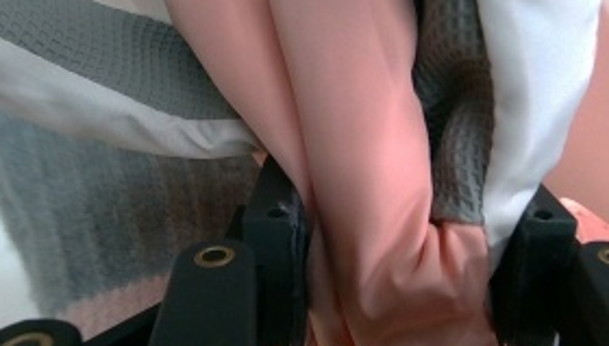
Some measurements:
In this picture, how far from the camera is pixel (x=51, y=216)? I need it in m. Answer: 0.193 m
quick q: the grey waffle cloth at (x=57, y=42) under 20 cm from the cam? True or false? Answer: true
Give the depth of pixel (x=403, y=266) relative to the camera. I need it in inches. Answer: 2.8 in
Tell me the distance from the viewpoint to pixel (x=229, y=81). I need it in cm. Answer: 8.1 cm
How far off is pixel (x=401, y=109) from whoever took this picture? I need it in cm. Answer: 7.0 cm
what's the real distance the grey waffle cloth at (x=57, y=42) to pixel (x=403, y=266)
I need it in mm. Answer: 70 mm
